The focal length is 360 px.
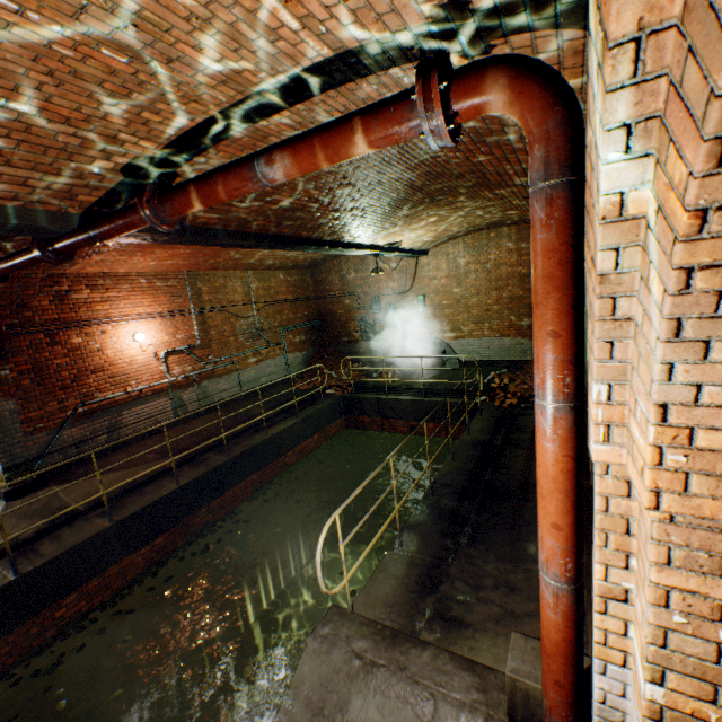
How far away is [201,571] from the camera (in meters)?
7.67

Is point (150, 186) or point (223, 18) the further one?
point (150, 186)

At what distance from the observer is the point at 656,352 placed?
1.12 meters

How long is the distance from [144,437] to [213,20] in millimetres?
9039

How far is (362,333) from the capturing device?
14.0 m

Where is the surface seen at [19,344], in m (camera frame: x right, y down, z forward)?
(-6.49, -0.31, 6.87)

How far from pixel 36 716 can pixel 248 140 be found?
839 centimetres

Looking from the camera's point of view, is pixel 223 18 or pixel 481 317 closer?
pixel 223 18

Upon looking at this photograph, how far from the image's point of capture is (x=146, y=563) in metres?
6.68

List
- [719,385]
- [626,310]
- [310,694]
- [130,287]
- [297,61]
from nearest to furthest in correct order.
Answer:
[719,385]
[626,310]
[297,61]
[310,694]
[130,287]

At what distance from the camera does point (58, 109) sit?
90.4 inches

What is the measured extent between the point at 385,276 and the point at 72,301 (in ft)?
29.5

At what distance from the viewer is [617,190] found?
1.09 meters

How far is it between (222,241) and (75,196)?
201cm

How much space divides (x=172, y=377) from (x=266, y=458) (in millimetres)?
3292

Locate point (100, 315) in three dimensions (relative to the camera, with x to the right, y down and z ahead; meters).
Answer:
(-5.80, -1.02, 8.05)

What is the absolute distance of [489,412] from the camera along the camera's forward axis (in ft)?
30.1

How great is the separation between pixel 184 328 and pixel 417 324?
24.5 feet

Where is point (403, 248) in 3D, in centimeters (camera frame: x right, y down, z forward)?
(121, -321, 1032)

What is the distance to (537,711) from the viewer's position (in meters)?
2.41

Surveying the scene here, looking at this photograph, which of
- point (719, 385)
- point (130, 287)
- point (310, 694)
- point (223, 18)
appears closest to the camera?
point (719, 385)

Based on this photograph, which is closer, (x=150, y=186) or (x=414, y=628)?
(x=150, y=186)

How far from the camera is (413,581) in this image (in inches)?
166
